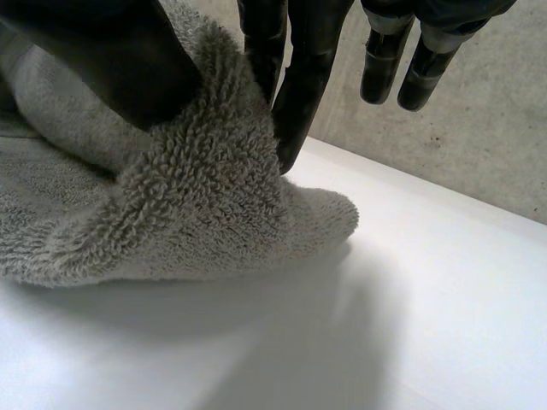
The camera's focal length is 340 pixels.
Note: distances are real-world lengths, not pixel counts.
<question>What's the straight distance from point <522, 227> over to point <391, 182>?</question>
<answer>approximately 205 mm</answer>
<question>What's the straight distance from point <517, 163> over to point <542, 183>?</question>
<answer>approximately 48 mm</answer>
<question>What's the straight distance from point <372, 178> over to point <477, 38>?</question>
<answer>approximately 293 mm</answer>
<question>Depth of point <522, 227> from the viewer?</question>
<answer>approximately 512 mm</answer>
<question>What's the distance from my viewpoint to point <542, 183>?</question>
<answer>approximately 545 mm</answer>
